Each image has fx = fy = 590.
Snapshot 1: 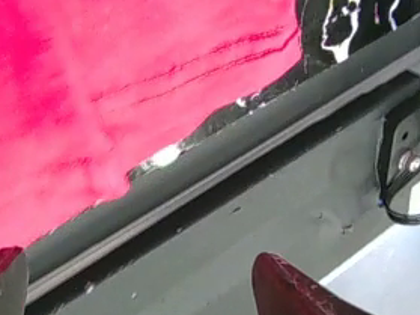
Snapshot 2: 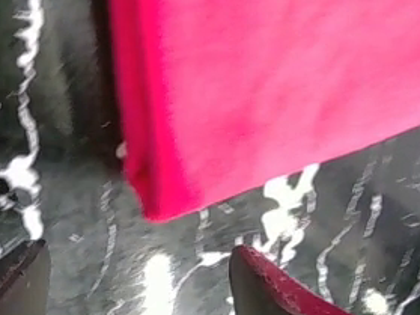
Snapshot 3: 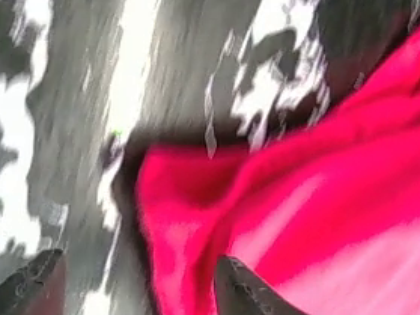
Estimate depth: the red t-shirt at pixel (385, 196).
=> 22.9 cm
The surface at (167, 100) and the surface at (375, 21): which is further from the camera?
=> the surface at (375, 21)
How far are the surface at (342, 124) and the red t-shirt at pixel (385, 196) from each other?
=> 3.5 cm
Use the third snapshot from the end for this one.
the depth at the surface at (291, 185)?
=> 32.2 cm
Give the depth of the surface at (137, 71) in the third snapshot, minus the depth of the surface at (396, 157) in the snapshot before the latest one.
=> -4.8 cm
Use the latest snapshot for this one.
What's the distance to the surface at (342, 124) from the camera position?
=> 24.6 cm
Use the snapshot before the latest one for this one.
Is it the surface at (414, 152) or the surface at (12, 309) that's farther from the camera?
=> the surface at (414, 152)
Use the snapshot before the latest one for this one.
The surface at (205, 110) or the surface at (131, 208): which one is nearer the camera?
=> the surface at (205, 110)
